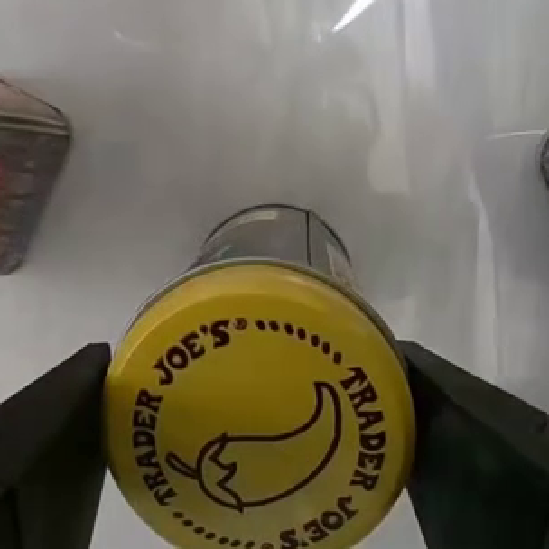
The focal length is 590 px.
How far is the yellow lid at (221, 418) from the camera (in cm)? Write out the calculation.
Real size ~ 4.5 cm
Opposite edges: (105, 418), (412, 418)
Size in pixels = 412 - 105 = 307 px
Depth = focal length * real size / size in pixels = 590 * 4.5 / 307 = 8.6 cm
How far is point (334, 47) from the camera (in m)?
0.183
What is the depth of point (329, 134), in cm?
18.8
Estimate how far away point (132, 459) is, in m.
0.089
